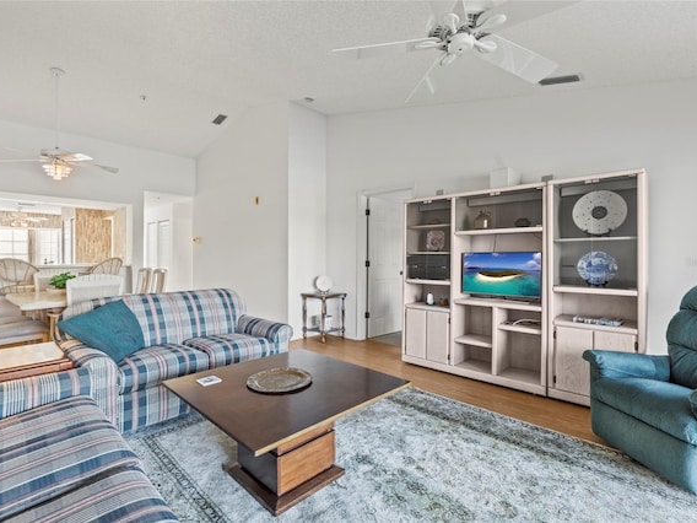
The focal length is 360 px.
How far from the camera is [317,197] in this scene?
5525mm

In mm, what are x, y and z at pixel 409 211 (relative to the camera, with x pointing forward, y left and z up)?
(4297, -703, 583)

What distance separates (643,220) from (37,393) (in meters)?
4.07

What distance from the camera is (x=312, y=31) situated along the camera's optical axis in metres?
3.22

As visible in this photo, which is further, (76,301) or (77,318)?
(76,301)

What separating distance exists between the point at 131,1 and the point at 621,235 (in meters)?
4.55

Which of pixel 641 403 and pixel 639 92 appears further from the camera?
pixel 639 92

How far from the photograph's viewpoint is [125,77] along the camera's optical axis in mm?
4465

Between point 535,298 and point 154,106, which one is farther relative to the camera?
point 154,106

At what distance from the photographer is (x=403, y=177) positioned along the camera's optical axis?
484 centimetres

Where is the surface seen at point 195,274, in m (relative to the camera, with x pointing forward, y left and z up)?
(7.17, 3.06, -0.26)

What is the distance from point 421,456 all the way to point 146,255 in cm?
855

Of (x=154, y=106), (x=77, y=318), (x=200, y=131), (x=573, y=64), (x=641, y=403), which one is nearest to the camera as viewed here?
(x=641, y=403)

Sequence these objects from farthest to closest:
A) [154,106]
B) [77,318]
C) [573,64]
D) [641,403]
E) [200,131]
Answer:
1. [200,131]
2. [154,106]
3. [573,64]
4. [77,318]
5. [641,403]

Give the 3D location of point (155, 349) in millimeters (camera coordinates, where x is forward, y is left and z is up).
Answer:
(2763, 1498, -678)

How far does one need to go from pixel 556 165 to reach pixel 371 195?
2.38 metres

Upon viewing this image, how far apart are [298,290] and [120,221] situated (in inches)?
154

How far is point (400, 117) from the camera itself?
15.8 ft

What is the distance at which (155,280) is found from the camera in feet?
16.9

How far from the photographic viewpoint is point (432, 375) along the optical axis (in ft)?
12.4

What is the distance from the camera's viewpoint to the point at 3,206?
683 centimetres

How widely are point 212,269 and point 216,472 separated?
5053 millimetres

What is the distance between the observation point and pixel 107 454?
4.45 feet
